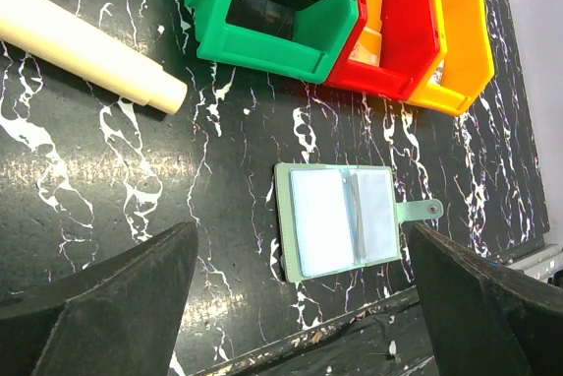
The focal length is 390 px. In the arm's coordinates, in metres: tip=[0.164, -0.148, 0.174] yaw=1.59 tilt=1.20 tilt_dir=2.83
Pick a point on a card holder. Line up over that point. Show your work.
Card holder: at (344, 219)
Where the gripper would land: (157, 247)
Gap right in the picture ≈ 0.172 m
Gap up in the picture ≈ 0.034 m
Picture right, in the arm's axes = (cos(yaw), sin(yaw)) = (cos(1.59), sin(1.59)) = (-0.019, 1.000)
Picture up, in the arm's axes = (-sin(yaw), cos(yaw)) = (-1.000, -0.019)
Move = gap right × picture right + gap up × picture up = 0.172 × (-0.019, 1.000) + 0.034 × (-1.000, -0.019) = (-0.037, 0.171) m
Goal = tip + move = (0.164, -0.148) + (-0.037, 0.171) = (0.127, 0.023) m
Length of the move = √((-0.037)² + 0.171²) = 0.175 m
Lined up before the move (within 0.02 m)? 0.175 ≥ 0.02, so no
